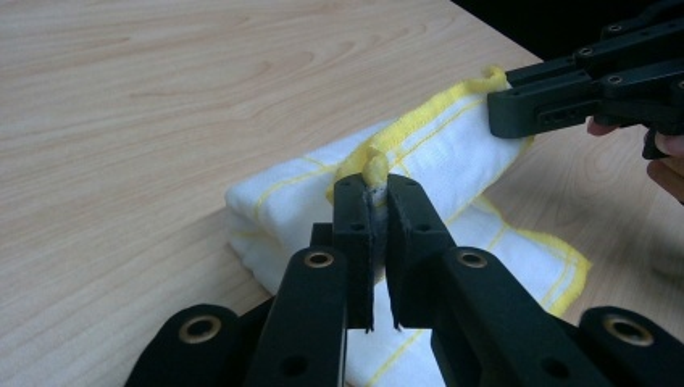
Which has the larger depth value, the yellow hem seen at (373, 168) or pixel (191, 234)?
pixel (191, 234)

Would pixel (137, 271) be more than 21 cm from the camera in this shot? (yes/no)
No.

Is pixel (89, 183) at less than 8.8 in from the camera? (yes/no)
Yes.

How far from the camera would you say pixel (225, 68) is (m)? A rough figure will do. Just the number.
0.25

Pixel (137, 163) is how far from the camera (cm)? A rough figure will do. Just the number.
18

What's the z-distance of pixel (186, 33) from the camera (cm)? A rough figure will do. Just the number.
26

